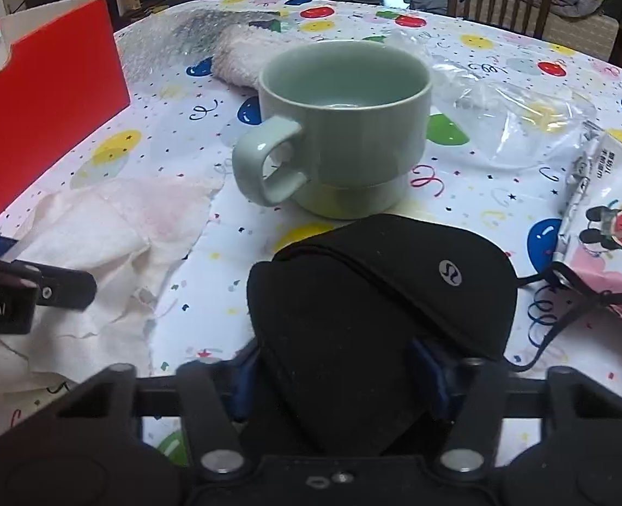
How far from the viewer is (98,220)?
20.2cm

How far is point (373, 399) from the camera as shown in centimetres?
12.2

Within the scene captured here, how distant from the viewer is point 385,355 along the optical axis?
13.3 cm

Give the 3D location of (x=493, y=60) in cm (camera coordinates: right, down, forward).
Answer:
(19.2, -20.8, 37.2)

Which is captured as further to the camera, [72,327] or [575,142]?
[575,142]

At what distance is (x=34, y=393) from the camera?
156 mm

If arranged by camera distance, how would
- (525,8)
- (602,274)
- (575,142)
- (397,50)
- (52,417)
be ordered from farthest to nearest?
(525,8)
(575,142)
(397,50)
(602,274)
(52,417)

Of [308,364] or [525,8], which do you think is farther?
[525,8]

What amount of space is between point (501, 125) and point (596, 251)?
155 millimetres

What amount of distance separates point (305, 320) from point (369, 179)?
0.080m

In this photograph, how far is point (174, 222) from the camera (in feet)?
0.730

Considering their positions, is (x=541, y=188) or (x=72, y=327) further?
(x=541, y=188)

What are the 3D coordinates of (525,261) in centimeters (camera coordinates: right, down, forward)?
(11.3, 0.5, 19.6)

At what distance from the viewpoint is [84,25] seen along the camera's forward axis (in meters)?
0.251

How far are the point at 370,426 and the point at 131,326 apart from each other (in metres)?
0.118

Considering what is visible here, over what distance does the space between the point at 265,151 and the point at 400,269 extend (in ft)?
0.238

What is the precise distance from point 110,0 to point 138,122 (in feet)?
7.539

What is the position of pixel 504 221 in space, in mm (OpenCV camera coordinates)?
(111, -18, 215)

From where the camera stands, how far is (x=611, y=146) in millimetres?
191

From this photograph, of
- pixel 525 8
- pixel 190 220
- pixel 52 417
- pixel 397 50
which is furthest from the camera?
pixel 525 8

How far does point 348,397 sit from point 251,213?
13.3 cm

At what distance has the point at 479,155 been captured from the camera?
257mm

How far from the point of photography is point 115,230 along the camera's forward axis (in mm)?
199
